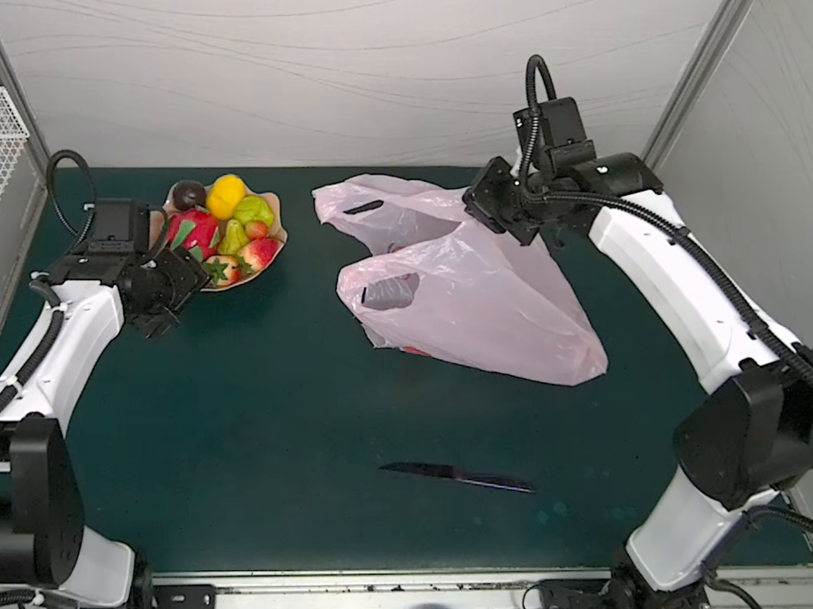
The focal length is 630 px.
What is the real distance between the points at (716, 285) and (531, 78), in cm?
27.4
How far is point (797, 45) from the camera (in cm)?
90.5
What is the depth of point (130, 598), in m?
0.654
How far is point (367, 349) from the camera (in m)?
0.968
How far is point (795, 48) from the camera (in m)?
0.910
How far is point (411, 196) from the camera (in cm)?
91.6
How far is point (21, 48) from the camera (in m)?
1.057
